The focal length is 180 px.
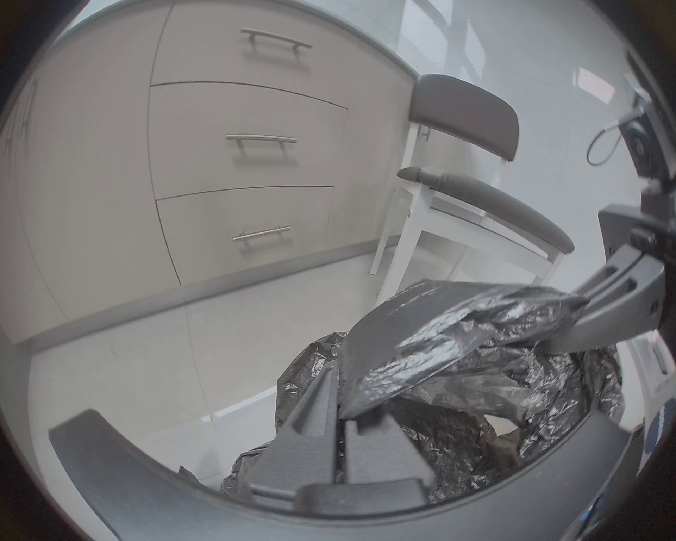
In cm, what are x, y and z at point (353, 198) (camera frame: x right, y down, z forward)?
(5.3, -24.6, 59.1)

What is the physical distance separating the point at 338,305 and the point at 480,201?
0.48m

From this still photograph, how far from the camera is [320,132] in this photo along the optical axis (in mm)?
388

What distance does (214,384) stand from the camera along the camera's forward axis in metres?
0.31

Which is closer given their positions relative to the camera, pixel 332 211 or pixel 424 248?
pixel 332 211

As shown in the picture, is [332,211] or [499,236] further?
[332,211]

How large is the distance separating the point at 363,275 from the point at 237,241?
20.02 inches

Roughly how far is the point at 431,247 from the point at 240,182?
111.5 cm

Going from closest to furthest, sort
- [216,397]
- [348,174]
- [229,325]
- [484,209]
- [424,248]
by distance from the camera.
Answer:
[484,209]
[216,397]
[229,325]
[348,174]
[424,248]

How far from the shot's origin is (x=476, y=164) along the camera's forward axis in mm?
755

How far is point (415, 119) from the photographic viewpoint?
1.442ft

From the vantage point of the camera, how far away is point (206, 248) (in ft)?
1.24

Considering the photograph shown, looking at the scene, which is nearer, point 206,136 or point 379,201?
point 206,136

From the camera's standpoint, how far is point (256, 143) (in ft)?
1.05

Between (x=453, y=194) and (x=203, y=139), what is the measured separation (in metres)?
0.45

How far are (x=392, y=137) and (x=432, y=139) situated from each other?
29.2 centimetres

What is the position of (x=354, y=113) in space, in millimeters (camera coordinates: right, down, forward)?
(47, -432, 404)

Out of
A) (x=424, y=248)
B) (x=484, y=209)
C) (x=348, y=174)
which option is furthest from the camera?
(x=424, y=248)

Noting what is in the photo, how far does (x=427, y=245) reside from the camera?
1118 mm

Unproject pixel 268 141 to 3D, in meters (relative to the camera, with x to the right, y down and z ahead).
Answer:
(-0.152, -0.282, 0.332)

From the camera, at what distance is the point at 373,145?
20.01 inches

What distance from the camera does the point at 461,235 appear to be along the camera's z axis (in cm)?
26.9

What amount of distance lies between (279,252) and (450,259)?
1008 millimetres
